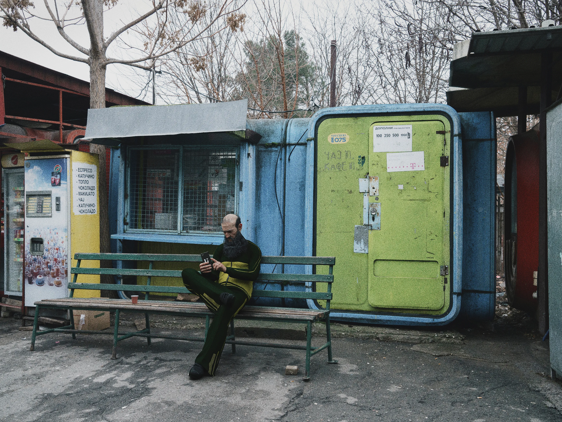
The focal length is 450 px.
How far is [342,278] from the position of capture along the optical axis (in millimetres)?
5311

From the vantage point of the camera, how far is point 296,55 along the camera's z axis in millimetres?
12541

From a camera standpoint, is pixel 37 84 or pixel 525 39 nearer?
pixel 525 39

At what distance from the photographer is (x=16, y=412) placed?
3.30 m

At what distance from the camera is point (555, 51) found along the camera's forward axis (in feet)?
15.3

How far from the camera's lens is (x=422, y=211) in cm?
506

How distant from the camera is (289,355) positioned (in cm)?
463

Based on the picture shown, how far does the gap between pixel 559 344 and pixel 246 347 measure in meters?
2.93

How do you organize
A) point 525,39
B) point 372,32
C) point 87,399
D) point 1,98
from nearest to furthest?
point 87,399 < point 525,39 < point 1,98 < point 372,32

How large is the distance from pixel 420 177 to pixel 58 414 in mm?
4103

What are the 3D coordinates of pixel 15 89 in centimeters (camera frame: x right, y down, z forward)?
(-425, -194, 721)

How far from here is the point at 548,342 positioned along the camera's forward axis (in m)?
4.83

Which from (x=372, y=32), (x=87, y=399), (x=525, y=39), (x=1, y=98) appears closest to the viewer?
(x=87, y=399)

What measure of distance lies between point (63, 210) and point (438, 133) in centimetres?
471

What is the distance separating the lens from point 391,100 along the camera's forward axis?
40.1ft

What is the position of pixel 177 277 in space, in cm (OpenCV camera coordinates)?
(-144, 92, 626)

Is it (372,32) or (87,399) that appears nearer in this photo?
(87,399)

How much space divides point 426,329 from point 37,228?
5.09m

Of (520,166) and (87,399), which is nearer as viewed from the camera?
(87,399)

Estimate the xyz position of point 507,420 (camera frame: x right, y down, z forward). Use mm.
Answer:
(1557, 1443, 3109)

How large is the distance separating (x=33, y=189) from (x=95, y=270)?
1789 mm

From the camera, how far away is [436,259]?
198 inches

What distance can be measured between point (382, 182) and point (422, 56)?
7.13m
